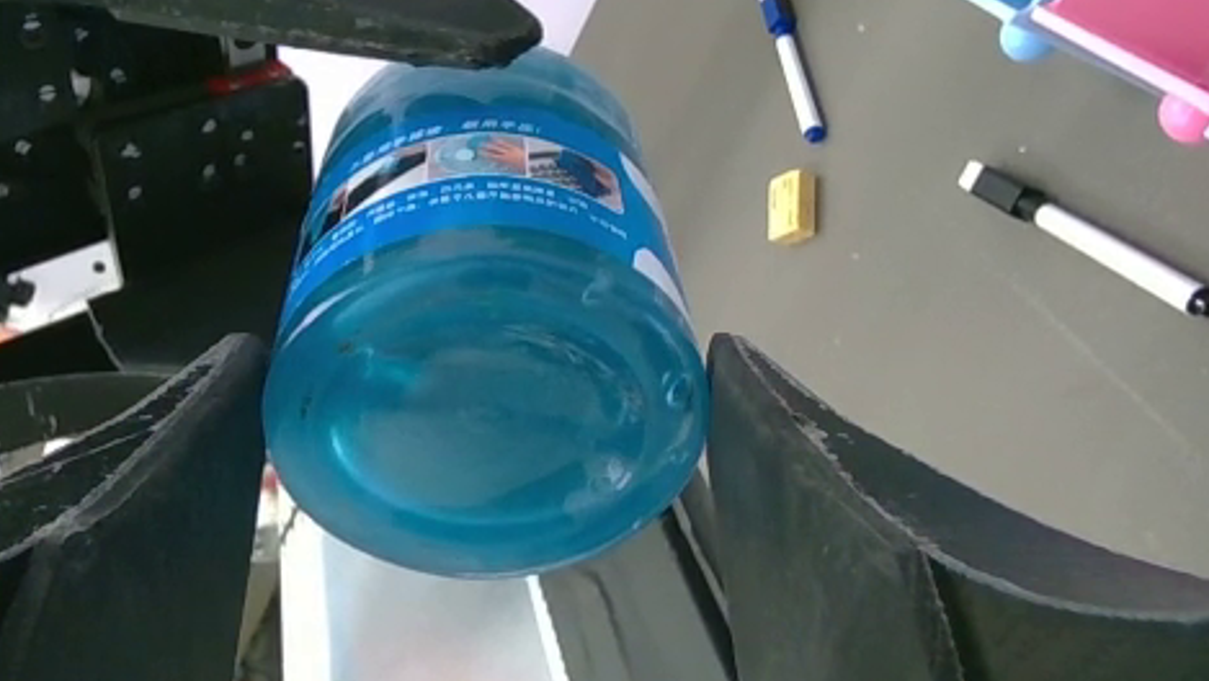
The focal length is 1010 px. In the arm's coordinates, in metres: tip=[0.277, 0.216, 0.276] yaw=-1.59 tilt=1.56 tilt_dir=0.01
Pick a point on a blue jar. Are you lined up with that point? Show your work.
Blue jar: pixel (485, 388)
Where the gripper would land, going straight down: (492, 354)
Error right in the image ~ 0.008 m
Error up in the image ~ -0.011 m
Image right, in the arm's axes = (cos(yaw), sin(yaw)) = (cos(-1.59), sin(-1.59)) = (-0.019, -1.000)
Image up, in the arm's axes = (-sin(yaw), cos(yaw)) = (1.000, -0.019)
Move = error right * image right + error up * image up = 0.008 * (-0.019, -1.000) + (-0.011) * (1.000, -0.019) = (-0.011, -0.008) m
New position = tip + move = (0.277, 0.216) + (-0.011, -0.008) = (0.266, 0.208) m
Length of the move = sqrt((-0.011)**2 + (-0.008)**2) = 0.014 m
Lined up (within 0.02 m)? 0.014 < 0.02, so yes
